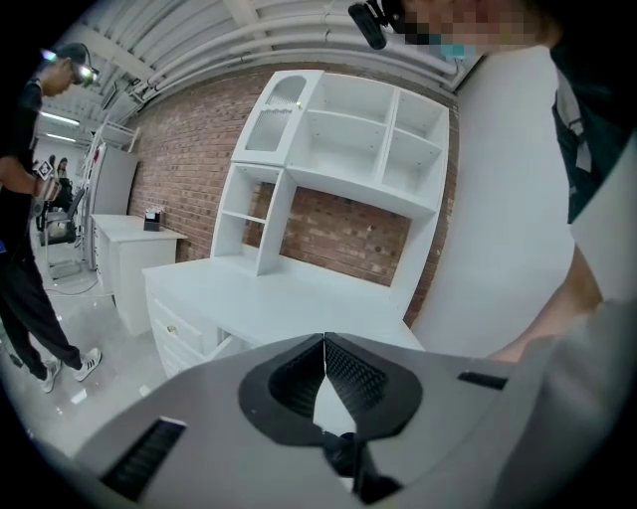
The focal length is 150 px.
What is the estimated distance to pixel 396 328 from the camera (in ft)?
1.730

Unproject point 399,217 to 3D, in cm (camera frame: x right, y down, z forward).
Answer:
(49.4, -23.8, 86.9)

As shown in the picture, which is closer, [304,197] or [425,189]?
[425,189]

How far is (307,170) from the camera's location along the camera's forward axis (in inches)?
23.39

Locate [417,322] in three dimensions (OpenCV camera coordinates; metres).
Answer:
(0.677, 0.477, 0.897)

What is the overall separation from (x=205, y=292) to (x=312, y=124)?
912 mm

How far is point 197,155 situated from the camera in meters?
0.959

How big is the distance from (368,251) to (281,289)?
22.86 inches

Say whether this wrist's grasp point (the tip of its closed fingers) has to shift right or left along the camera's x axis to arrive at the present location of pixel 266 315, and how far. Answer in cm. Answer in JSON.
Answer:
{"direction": "left", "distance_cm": 16.9}

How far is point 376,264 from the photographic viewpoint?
3.008ft

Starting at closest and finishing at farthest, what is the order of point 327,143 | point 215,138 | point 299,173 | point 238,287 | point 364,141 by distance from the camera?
point 238,287 < point 299,173 < point 364,141 < point 327,143 < point 215,138

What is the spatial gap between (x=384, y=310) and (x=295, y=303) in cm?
44.2

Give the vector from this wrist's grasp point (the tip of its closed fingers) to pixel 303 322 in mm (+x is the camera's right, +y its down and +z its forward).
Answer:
(-63, 152, 320)

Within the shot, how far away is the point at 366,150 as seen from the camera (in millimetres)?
761

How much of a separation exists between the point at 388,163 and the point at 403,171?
10.1 centimetres

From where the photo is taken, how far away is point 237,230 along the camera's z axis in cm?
82.0

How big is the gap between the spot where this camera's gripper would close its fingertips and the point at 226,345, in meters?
0.344

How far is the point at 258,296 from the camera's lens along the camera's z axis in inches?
19.50

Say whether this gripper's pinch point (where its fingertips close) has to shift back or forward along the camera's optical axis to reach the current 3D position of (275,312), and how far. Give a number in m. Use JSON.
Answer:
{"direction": "forward", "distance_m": 0.327}

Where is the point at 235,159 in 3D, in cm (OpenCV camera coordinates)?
(-42.2, -47.1, 60.7)

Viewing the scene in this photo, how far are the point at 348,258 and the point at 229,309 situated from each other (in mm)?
718

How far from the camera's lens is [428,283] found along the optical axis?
2.929 feet

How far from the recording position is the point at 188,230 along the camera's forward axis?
1039 mm

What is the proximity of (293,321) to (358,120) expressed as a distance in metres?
0.871

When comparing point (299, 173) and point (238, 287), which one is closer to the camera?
point (238, 287)

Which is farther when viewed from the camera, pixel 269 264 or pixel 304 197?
pixel 304 197

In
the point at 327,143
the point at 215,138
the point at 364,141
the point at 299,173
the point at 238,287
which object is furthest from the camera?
the point at 215,138
